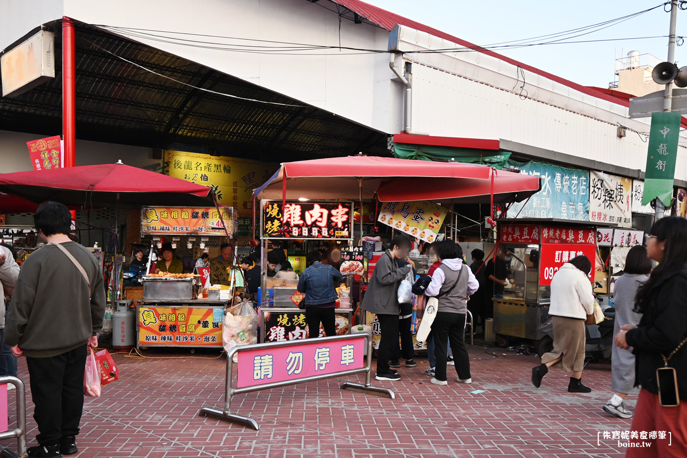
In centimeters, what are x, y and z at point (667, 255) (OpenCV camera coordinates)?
(188, 15, 318)

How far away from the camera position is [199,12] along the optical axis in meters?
10.7

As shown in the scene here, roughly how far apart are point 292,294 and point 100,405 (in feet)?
10.7

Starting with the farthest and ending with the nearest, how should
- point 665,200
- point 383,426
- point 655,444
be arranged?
point 665,200 > point 383,426 > point 655,444

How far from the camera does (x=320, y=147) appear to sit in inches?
703

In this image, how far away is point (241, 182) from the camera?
659 inches

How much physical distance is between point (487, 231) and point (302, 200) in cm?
669

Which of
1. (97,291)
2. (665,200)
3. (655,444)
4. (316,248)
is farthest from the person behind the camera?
(316,248)

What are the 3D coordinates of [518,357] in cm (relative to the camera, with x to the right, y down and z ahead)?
(298, 217, 930)

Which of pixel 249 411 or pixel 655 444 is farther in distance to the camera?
pixel 249 411

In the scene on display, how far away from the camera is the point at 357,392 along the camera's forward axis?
257 inches

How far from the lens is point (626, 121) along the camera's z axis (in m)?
16.5

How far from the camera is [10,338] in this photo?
13.2ft

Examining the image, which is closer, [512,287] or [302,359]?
[302,359]

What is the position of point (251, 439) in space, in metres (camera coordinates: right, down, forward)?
(-0.82, 1.87, 4.84)

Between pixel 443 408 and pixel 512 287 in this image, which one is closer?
pixel 443 408

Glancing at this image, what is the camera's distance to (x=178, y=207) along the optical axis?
909 cm

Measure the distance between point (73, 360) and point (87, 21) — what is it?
7262mm

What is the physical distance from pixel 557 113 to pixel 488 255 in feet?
19.8

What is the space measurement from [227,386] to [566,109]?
1272cm

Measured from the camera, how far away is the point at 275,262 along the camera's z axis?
9.78 meters

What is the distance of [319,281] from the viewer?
7.46 meters

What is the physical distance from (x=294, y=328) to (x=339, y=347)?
8.43 ft
